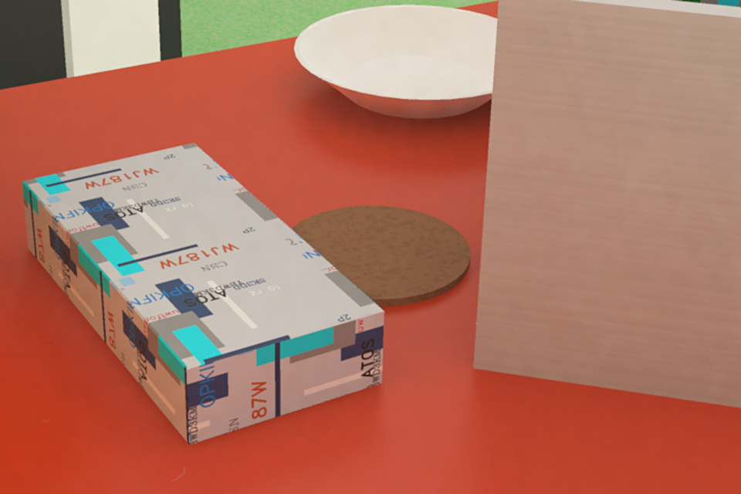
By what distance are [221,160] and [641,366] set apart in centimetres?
28.7

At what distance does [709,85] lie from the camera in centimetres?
59.0

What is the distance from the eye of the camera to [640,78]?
595mm

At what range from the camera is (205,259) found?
0.676 metres

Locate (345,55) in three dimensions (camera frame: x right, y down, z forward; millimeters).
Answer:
(-15, -116, 953)

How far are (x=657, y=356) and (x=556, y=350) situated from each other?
0.138 ft

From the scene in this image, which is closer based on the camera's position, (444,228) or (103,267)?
(103,267)

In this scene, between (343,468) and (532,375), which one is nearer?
(343,468)

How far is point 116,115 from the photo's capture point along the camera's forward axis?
892 millimetres

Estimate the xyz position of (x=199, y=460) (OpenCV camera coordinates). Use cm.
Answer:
(-6.7, 8.4, 61.3)

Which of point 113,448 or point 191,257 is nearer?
point 113,448

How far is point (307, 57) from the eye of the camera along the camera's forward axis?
91.8 centimetres

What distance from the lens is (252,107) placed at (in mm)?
906

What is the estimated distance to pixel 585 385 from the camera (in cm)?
66.6

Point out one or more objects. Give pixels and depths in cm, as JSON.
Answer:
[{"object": "box", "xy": [202, 290], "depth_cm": 65.4}]

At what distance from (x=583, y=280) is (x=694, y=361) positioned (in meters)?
0.058

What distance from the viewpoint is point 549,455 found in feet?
2.040

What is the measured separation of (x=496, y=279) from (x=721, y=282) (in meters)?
0.091
